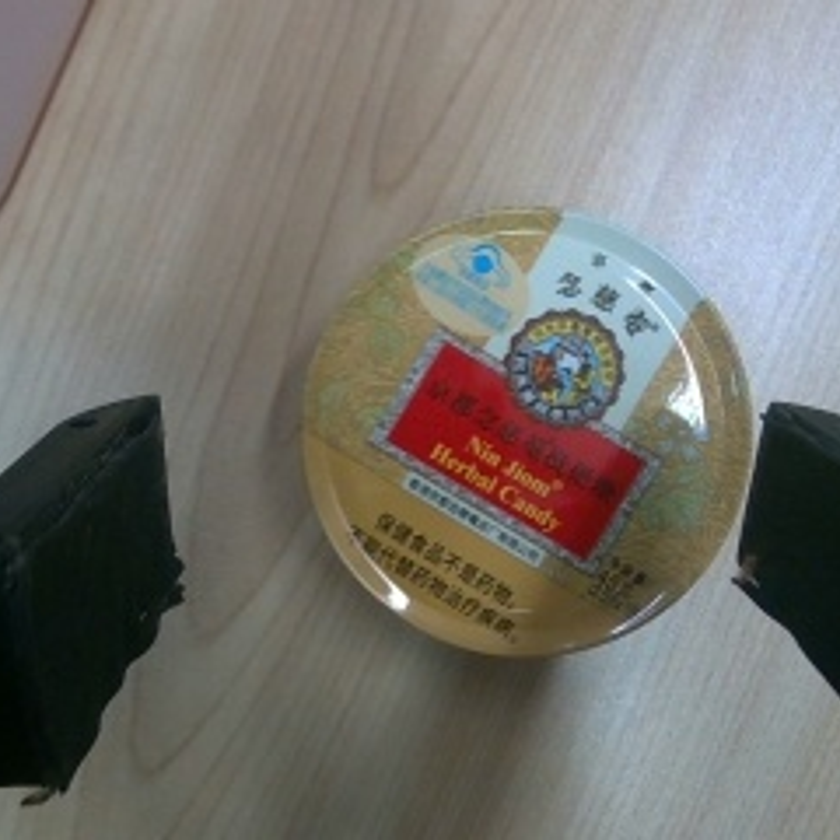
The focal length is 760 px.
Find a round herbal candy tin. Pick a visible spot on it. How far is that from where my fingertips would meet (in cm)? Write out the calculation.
Where the fingertips would meet: at (453, 471), depth ≈ 11.4 cm
Round herbal candy tin: at (530, 425), depth ≈ 11.6 cm
Ahead = object depth - fingertip depth = 11.6 - 11.4 = 0.2 cm
Right of the fingertips ≈ 1.2 cm
Down from the fingertips ≈ -0.7 cm
Straight-line distance = √(ahead² + right² + down²) = √(0.2² + 1.2² + (-0.7)²) = 1.4 cm
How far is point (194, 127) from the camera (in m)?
0.14
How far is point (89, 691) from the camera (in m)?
0.08
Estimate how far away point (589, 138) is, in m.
0.14
